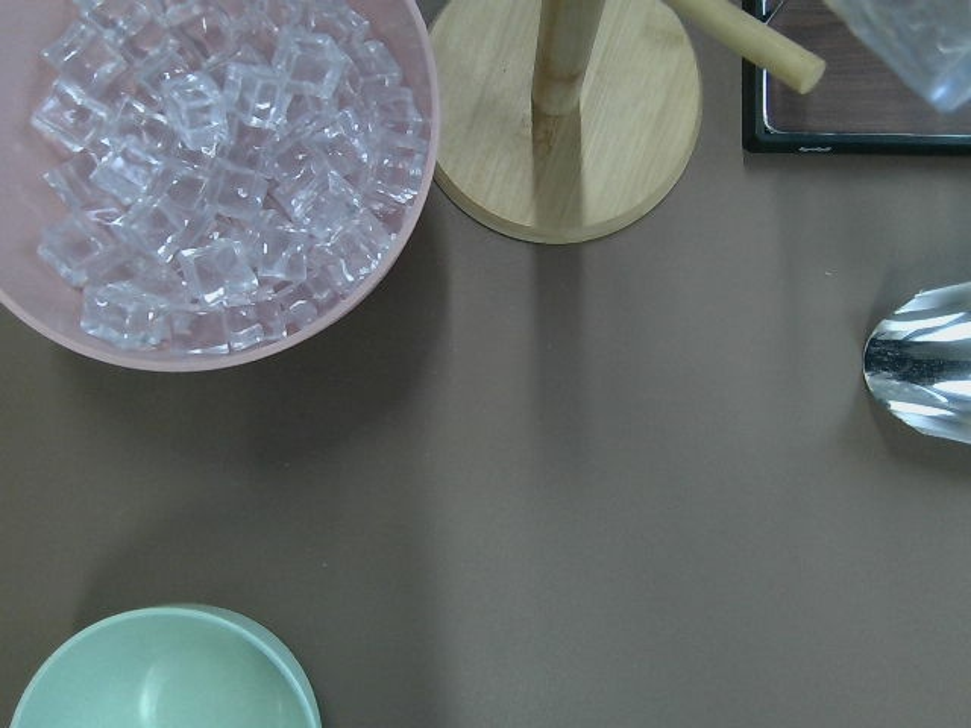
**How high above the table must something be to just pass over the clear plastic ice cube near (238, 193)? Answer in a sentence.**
Measured up from the table, the highest point of the clear plastic ice cube near (238, 193) is at 4.5 cm.

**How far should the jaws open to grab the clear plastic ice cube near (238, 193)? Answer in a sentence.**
From the image, the width of the clear plastic ice cube near (238, 193) is estimated at 2.2 cm.

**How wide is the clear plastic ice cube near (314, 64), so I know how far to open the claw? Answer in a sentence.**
Edge to edge, the clear plastic ice cube near (314, 64) spans 3.1 cm.

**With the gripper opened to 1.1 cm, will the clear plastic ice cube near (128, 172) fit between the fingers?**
Nope.

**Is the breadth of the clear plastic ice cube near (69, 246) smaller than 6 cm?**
Yep.

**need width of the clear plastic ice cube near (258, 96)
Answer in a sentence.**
The real-world width of the clear plastic ice cube near (258, 96) is close to 2.9 cm.

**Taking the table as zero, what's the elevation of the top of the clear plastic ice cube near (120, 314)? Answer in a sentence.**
Measured up from the table, the highest point of the clear plastic ice cube near (120, 314) is at 8.2 cm.

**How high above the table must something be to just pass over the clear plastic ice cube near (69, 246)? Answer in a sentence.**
Measured up from the table, the highest point of the clear plastic ice cube near (69, 246) is at 6.8 cm.

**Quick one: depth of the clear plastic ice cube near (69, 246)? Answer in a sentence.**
The range from the camera to the clear plastic ice cube near (69, 246) is 30.4 cm.

